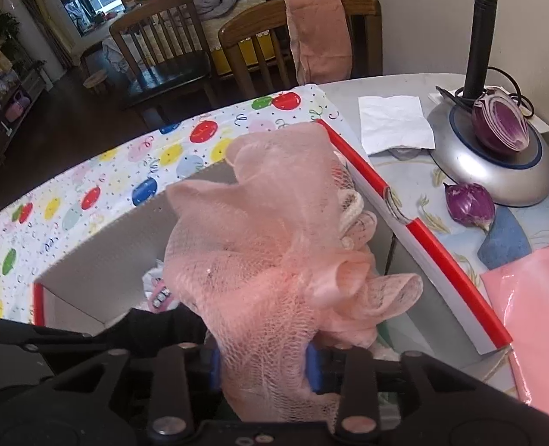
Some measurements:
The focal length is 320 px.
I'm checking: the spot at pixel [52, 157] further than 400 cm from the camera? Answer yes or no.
No

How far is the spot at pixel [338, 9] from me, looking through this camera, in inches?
27.7 in from the camera.

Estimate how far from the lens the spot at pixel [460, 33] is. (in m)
I'd estimate 0.465 m.

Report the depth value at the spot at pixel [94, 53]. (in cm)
Its depth is about 266.4 cm.

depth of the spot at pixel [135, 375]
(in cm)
Estimated at 7.4 cm.

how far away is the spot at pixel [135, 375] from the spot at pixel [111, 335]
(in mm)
My estimate is 135 mm.

